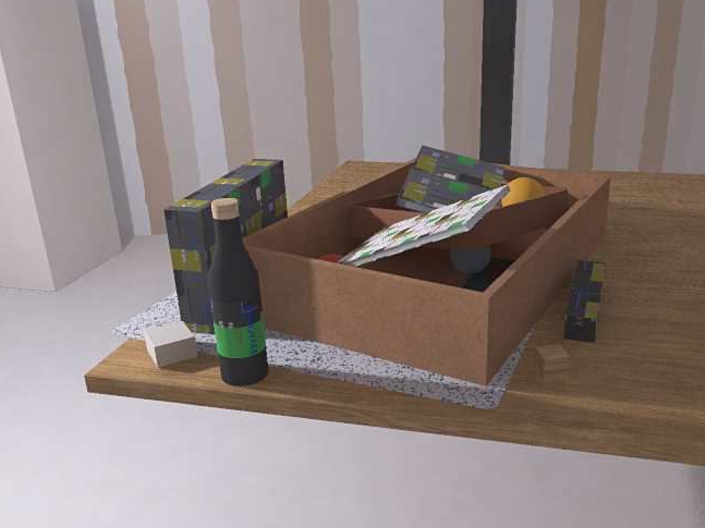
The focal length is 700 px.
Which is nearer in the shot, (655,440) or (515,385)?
(655,440)

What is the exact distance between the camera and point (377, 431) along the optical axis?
205.9cm

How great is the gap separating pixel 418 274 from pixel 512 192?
0.209 m

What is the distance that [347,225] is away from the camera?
1.246 meters

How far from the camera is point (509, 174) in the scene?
136.1cm

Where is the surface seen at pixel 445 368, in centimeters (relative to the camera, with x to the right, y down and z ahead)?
(11.7, 13.2, 87.1)

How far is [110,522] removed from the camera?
1.781 metres

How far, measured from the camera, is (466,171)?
1.264 metres

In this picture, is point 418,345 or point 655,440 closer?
point 655,440

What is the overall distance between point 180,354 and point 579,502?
122.6cm

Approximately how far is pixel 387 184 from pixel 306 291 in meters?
0.453

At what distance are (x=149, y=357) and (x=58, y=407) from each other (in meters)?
1.509

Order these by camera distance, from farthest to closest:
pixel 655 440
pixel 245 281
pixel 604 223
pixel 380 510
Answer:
pixel 380 510 → pixel 604 223 → pixel 245 281 → pixel 655 440

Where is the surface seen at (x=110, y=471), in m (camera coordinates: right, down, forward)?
(-0.662, 0.572, 1.964)

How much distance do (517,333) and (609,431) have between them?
0.670ft

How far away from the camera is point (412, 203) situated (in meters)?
1.132

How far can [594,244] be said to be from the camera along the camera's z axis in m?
1.240

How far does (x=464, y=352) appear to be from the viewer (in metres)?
0.846

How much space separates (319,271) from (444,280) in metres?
0.292

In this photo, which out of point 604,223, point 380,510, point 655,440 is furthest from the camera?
point 380,510

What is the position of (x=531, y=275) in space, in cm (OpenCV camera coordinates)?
(24.3, 1.6, 93.2)

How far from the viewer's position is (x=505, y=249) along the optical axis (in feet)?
4.138
